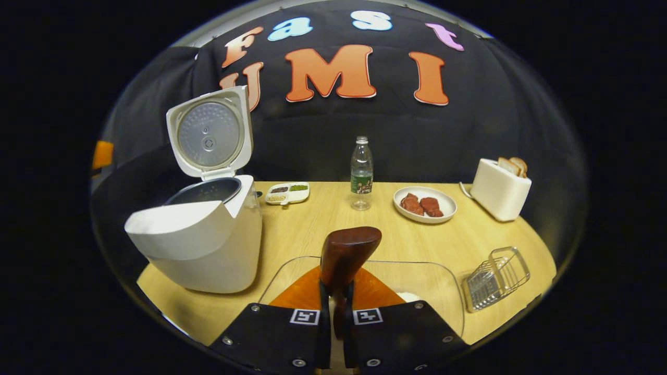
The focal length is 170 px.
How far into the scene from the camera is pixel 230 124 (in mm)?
282

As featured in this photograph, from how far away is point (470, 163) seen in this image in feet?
1.81

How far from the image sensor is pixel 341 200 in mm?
530

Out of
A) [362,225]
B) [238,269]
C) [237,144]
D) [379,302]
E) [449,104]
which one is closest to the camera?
[379,302]

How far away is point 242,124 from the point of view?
0.29m

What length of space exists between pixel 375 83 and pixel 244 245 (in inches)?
26.31

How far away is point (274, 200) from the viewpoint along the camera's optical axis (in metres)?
0.52

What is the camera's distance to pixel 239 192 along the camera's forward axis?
0.27 meters

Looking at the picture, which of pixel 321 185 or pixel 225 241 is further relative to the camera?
pixel 321 185

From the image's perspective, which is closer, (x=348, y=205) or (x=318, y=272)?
(x=318, y=272)

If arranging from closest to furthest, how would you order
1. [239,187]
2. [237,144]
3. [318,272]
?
[318,272] → [239,187] → [237,144]

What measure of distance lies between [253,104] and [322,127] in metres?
0.34

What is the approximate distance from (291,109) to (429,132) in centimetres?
55.4

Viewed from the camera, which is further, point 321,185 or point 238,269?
point 321,185

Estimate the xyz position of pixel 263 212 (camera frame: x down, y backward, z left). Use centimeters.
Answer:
(7.6, -47.8, 21.9)

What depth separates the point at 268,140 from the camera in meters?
0.66

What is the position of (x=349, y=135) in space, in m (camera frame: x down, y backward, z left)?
(-0.240, -0.601, -0.055)

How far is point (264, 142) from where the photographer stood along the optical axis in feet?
2.19

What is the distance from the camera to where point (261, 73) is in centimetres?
48.4

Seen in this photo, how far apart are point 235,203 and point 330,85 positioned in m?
0.56

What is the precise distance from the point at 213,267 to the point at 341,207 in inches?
15.34

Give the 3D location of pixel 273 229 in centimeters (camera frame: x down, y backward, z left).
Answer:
(11.3, -39.5, 15.8)

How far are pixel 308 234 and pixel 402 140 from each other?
504mm
